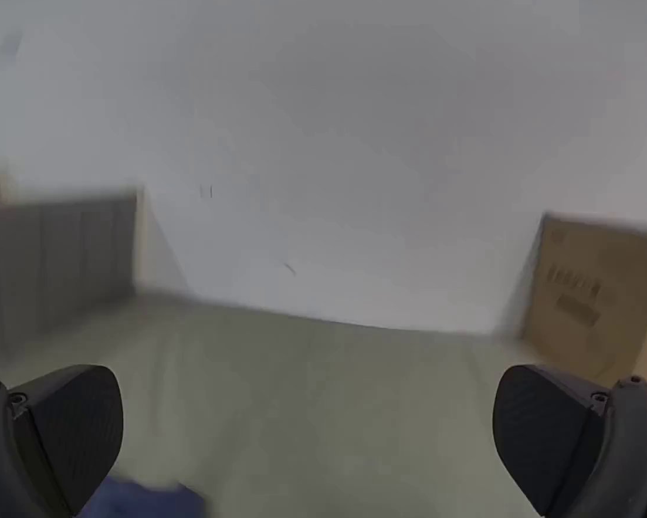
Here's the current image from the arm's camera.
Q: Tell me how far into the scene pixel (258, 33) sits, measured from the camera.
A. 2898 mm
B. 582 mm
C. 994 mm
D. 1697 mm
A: C
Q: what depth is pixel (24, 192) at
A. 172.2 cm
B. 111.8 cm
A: B
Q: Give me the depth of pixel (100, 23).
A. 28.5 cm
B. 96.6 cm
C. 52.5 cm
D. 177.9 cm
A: B
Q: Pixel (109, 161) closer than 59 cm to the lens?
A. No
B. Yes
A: A
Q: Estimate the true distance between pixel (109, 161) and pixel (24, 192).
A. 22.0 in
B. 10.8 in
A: A
